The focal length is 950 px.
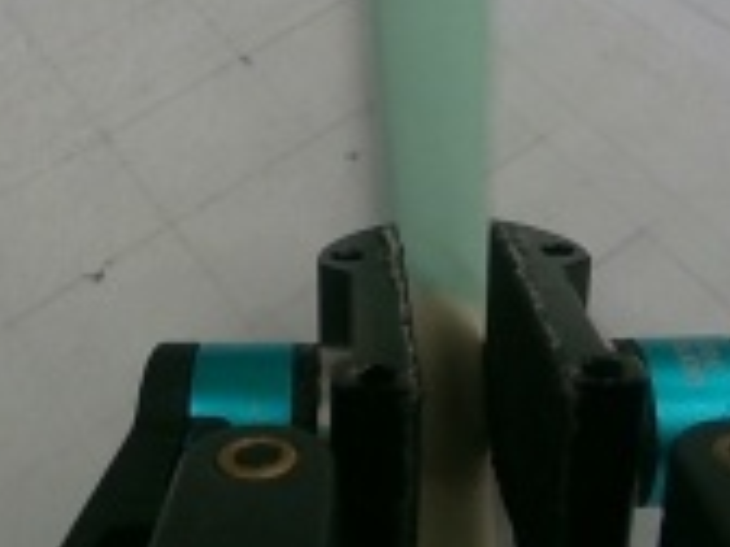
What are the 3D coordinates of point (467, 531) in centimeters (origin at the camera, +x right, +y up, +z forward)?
(0.9, -2.4, 8.6)

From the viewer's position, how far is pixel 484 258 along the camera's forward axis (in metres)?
0.105

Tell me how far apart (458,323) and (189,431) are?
0.116 ft

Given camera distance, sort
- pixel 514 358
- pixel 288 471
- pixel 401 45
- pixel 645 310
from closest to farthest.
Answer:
pixel 288 471 < pixel 514 358 < pixel 645 310 < pixel 401 45

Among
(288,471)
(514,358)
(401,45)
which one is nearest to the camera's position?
(288,471)

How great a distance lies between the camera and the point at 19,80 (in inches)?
5.41

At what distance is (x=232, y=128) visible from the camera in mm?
130

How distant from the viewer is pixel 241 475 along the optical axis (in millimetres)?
64

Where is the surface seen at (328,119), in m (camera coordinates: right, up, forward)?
(-0.005, 0.021, 0.130)

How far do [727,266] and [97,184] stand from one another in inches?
3.21

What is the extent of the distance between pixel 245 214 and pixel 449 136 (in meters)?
0.029

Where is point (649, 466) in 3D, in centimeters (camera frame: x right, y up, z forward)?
(2.2, -1.5, 7.4)

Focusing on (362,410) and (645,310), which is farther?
(645,310)

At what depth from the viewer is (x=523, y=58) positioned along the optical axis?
0.135 metres

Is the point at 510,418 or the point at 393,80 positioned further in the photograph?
the point at 393,80

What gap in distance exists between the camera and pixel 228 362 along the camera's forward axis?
0.262 ft

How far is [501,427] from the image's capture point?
0.089m

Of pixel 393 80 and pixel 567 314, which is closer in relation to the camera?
pixel 567 314

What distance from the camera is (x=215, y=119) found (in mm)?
131

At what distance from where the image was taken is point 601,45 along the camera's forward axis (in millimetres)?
135

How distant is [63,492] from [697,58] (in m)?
0.101

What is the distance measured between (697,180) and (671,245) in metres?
0.011

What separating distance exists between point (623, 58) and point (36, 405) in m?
0.091
